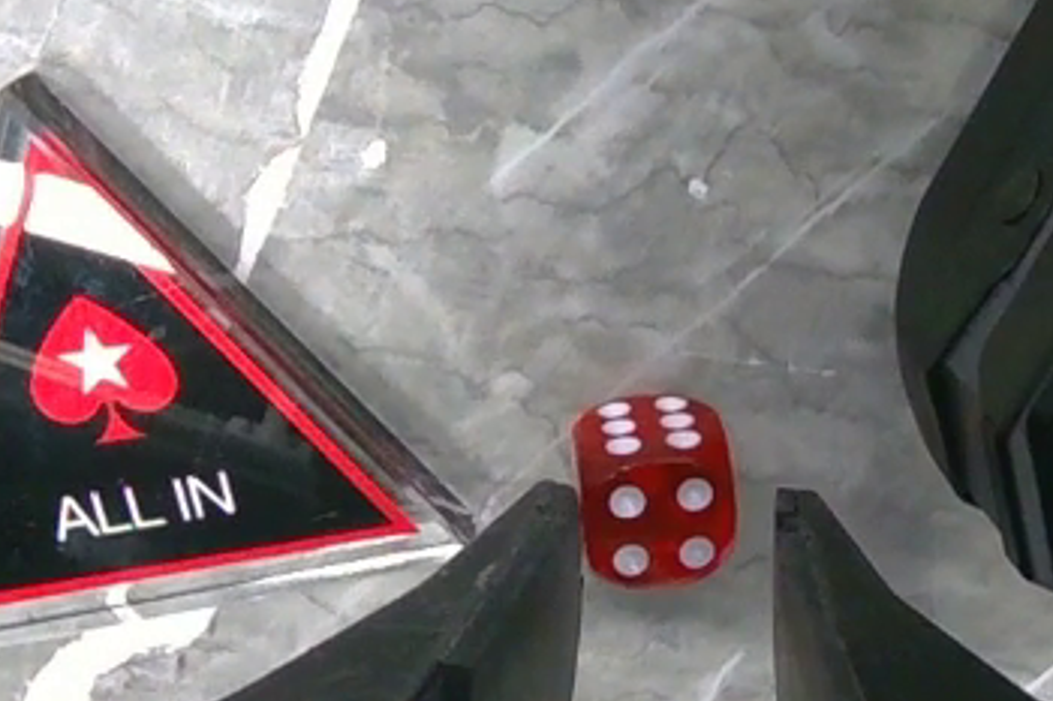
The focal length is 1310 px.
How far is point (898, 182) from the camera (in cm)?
15.6
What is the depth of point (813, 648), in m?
0.099
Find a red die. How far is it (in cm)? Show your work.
Pixel: (648, 437)
Edges: (647, 398), (667, 584)
Apparent span = √((667 − 647)² + (584 − 398)²) = 187 px
Physical span ≈ 2.2 cm
Distance from the camera = focal length × physical span / apparent span = 1310 × 2.2 / 187 = 15.4 cm
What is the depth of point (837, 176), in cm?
15.4
